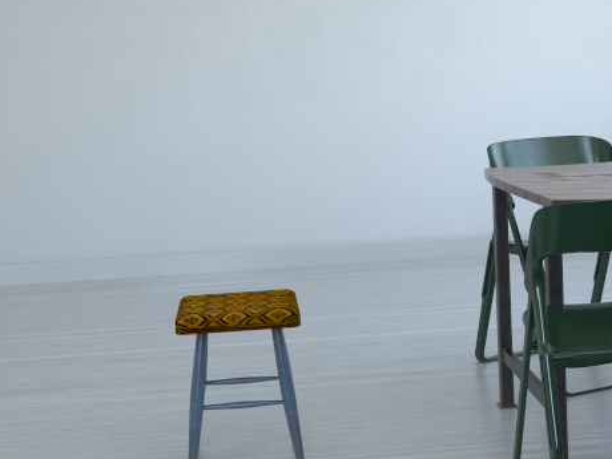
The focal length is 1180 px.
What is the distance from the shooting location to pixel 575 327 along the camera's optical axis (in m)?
3.45

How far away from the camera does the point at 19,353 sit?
5.97 metres

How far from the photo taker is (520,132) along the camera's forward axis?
7.94 metres

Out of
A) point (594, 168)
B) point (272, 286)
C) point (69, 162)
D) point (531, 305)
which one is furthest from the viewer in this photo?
point (69, 162)

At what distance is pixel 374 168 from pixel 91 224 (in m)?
1.92

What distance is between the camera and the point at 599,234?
309cm

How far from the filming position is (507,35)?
784 centimetres

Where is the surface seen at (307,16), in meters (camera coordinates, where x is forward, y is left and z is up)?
(7.75, -0.01, 1.41)

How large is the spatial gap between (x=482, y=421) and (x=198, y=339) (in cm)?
117

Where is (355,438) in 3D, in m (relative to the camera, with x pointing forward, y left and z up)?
(4.36, -0.18, -0.76)

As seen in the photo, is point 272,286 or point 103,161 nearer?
point 272,286

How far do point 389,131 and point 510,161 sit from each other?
281cm

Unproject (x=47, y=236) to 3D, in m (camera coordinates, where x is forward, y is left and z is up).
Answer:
(7.87, 1.70, -0.04)

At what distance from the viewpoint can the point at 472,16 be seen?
7.81m

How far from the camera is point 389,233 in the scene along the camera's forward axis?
314 inches

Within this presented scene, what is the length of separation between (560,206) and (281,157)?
4.88 m

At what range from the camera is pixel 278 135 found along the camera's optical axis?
309 inches

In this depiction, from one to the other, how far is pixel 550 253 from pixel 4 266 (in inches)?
212

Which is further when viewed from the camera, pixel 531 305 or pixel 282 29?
pixel 282 29

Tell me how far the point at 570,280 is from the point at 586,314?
11.5 feet

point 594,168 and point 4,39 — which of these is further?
point 4,39

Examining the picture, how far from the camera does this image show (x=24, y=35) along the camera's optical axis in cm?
767

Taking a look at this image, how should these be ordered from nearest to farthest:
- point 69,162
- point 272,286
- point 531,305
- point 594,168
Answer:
point 531,305 < point 594,168 < point 272,286 < point 69,162
